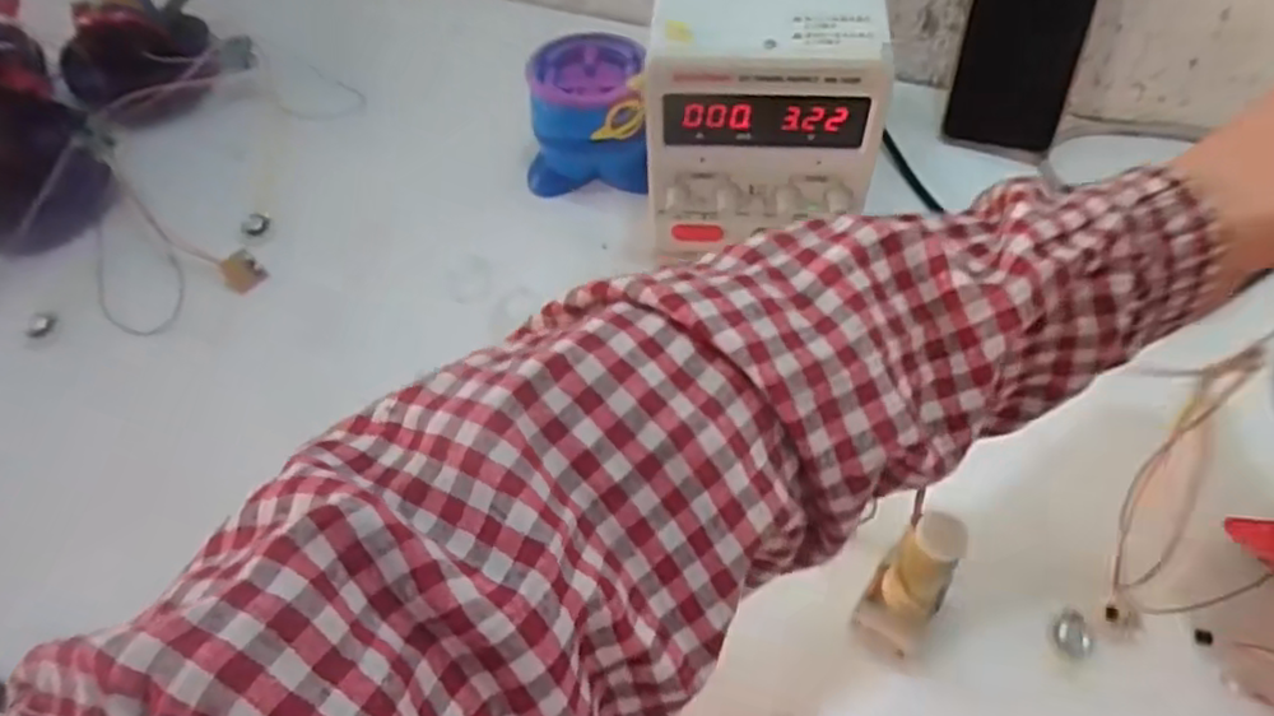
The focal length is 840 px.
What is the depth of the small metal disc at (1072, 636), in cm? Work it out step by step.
Edges: (1072, 608), (1072, 658)
Actual size ~ 2.4 cm
Apparent size = 658 - 608 = 50 px
Distance from the camera = focal length * actual size / apparent size = 840 * 2.4 / 50 = 40.3 cm
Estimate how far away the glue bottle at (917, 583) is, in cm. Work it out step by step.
Edges: (946, 513), (881, 643)
Actual size ~ 6.5 cm
Apparent size = sqrt((946 - 881)**2 + (643 - 513)**2) = 145 px
Distance from the camera = focal length * actual size / apparent size = 840 * 6.5 / 145 = 37.7 cm
